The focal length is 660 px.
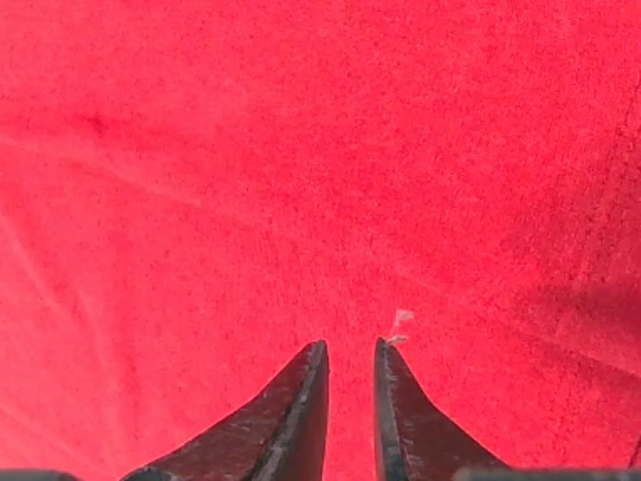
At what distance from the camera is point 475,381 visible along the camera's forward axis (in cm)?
18.9

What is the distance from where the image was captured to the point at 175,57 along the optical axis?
8.62 inches

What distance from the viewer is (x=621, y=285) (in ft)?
0.514

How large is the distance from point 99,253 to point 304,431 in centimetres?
18.9

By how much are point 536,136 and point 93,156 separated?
0.168 metres

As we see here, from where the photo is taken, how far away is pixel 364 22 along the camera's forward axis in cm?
17.6

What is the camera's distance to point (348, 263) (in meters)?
0.203

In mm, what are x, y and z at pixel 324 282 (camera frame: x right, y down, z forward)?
(2, 14, 211)

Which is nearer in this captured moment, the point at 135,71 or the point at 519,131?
the point at 519,131

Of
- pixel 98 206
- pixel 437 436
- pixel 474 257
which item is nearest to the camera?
pixel 437 436

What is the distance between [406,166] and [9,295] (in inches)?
8.85

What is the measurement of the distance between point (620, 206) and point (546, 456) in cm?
7.7

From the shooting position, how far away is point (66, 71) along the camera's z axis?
25.1cm

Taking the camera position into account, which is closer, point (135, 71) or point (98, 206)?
point (135, 71)

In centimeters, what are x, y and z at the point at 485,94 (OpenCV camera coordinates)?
(4.1, -3.6, 16.4)

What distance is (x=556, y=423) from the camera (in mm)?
178

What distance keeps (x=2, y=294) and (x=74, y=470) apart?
0.317 feet

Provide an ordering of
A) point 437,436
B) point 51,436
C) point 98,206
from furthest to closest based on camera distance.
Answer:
point 51,436 > point 98,206 > point 437,436

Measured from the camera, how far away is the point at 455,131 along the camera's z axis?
6.75 inches

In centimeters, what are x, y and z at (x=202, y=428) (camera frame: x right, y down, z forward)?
(-4.8, 7.7, 26.9)

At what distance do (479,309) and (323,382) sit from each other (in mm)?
66

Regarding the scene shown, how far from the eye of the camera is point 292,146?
202 mm

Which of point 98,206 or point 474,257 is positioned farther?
point 98,206
